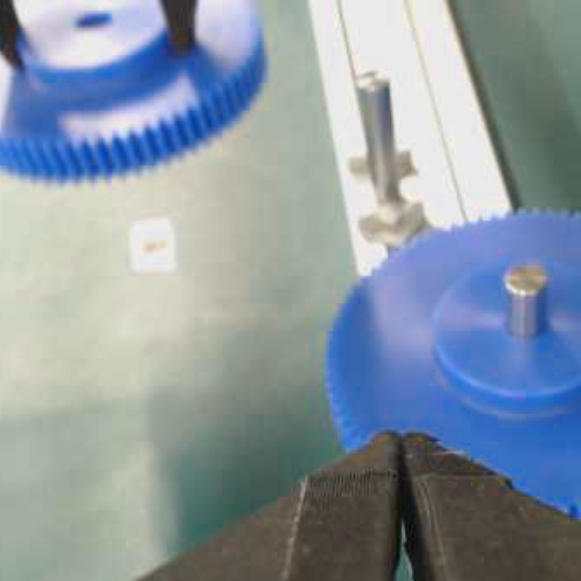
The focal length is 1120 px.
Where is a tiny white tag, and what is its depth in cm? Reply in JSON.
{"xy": [150, 247], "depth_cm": 45.5}
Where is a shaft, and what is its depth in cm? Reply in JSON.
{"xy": [374, 130], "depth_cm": 38.5}
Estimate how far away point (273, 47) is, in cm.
53.7
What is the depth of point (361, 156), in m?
0.434
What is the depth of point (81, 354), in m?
0.420
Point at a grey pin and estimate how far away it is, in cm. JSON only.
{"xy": [526, 293], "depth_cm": 30.5}
